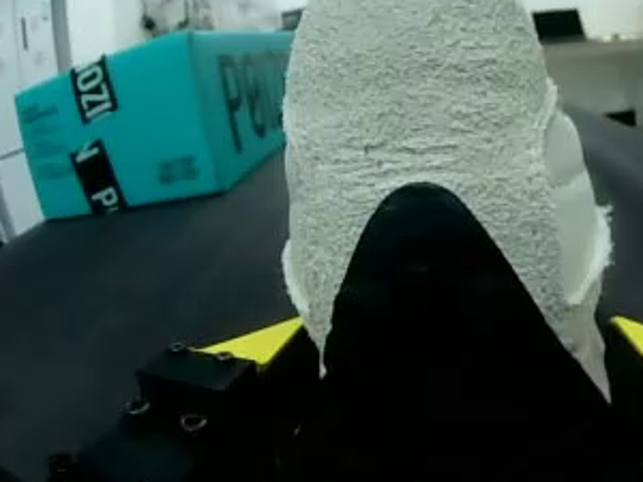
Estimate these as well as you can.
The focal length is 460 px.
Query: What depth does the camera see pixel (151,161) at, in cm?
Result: Around 43.7 cm.
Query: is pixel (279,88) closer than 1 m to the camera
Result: Yes.
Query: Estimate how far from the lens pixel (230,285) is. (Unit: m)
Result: Around 0.247 m.
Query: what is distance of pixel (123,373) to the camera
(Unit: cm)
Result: Around 18.7 cm.
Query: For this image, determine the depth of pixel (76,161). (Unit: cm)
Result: Around 45.8 cm.
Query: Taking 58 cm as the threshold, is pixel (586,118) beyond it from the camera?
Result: No.
